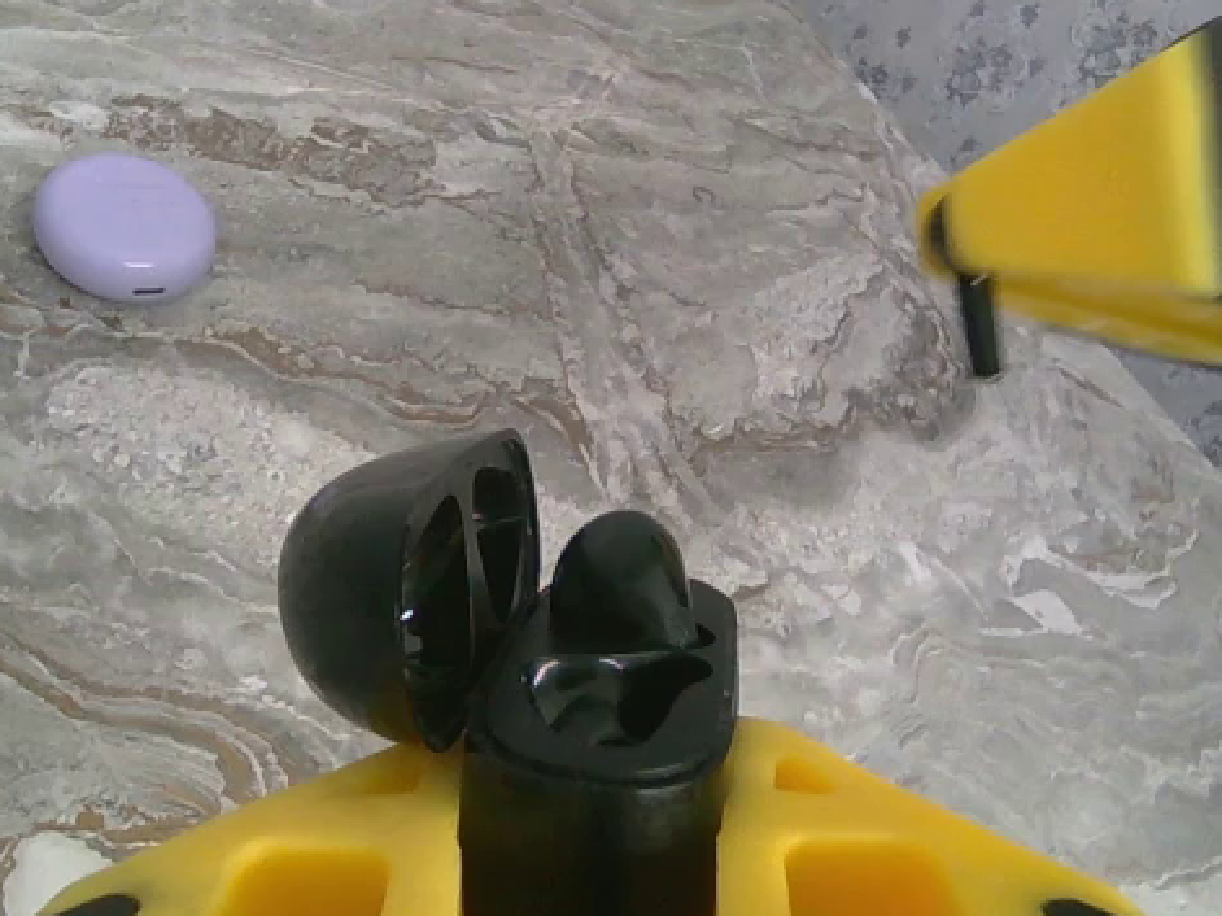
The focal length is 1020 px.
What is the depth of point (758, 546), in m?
0.356
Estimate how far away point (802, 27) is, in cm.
66.2
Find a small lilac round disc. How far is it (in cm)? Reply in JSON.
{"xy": [123, 227], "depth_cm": 28.4}
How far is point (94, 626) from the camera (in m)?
0.237
